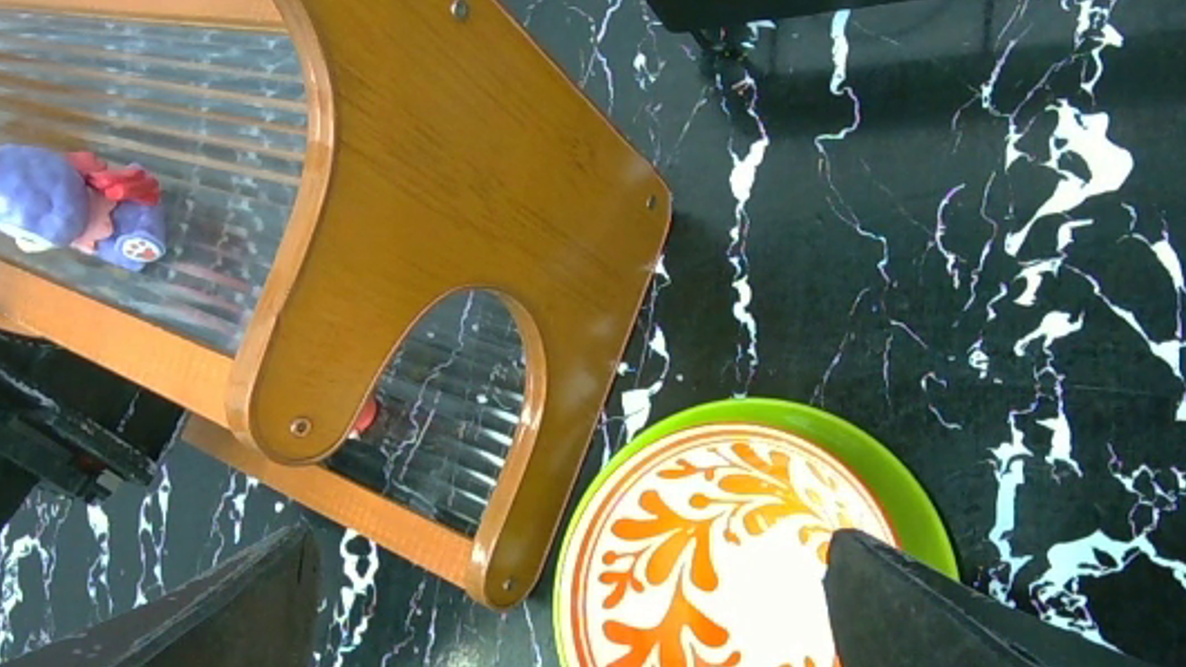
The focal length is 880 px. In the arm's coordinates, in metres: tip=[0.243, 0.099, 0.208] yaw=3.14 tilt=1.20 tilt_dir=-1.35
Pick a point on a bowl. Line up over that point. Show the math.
Bowl: pixel (717, 623)
Where the gripper would land: (844, 608)
Offset right in the picture ≈ -0.042 m
Offset up in the picture ≈ -0.004 m
Picture right, in the arm's axes = (cos(yaw), sin(yaw)) = (cos(3.14), sin(3.14)) = (-1.000, 0.002)
Picture up, in the arm's axes = (-sin(yaw), cos(yaw)) = (-0.002, -1.000)
Move = offset right × picture right + offset up × picture up = -0.042 × (-1.000, 0.002) + (-0.004) × (-0.002, -1.000) = (0.042, 0.004) m
Goal = tip + move = (0.243, 0.099) + (0.042, 0.004) = (0.285, 0.103) m
Distance to move = √(0.042² + 0.004²) = 0.042 m
Lined up already (within 0.02 m)? 0.042 ≥ 0.02, so no
